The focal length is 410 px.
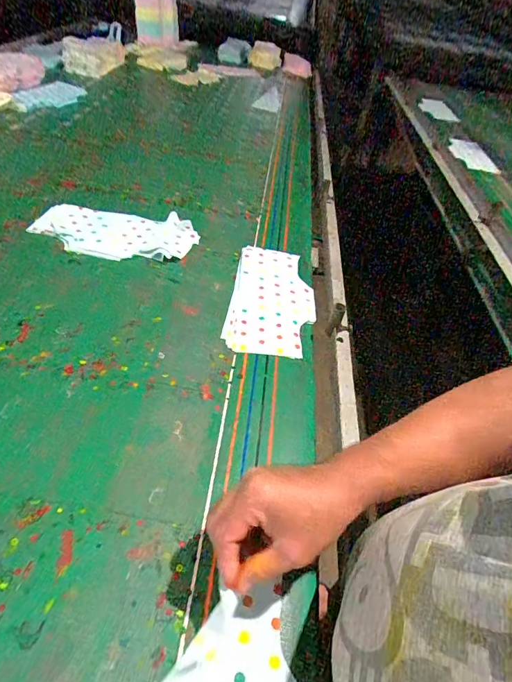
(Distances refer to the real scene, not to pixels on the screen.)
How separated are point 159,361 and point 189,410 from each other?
9.6cm

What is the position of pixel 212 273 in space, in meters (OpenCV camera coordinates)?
(-0.082, -0.127, 0.768)

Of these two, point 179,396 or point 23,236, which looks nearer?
point 179,396

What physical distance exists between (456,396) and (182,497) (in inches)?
12.06

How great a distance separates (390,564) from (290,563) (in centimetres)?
8.8

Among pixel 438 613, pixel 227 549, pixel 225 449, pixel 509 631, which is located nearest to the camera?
pixel 509 631

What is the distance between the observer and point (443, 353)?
43.44 inches

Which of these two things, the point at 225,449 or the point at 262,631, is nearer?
the point at 262,631

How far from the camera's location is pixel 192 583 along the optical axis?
389 mm

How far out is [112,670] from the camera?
1.105ft

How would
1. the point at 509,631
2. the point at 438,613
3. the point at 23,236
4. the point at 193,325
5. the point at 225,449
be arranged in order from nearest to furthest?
the point at 509,631 < the point at 438,613 < the point at 225,449 < the point at 193,325 < the point at 23,236

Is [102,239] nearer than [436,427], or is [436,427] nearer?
[436,427]

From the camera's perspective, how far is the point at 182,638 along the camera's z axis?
0.35 m

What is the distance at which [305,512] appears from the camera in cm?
34.1

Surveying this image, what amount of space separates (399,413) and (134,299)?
83.1 cm

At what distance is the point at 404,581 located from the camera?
10.84 inches

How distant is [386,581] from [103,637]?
0.25 metres

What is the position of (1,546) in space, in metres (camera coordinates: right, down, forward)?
(-0.243, 0.197, 0.391)

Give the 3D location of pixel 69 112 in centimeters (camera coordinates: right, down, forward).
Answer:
(-66.8, -81.5, 145.5)

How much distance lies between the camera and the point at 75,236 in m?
0.79

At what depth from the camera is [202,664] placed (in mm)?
344

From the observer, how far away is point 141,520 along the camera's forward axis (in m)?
0.43

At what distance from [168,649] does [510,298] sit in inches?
39.51
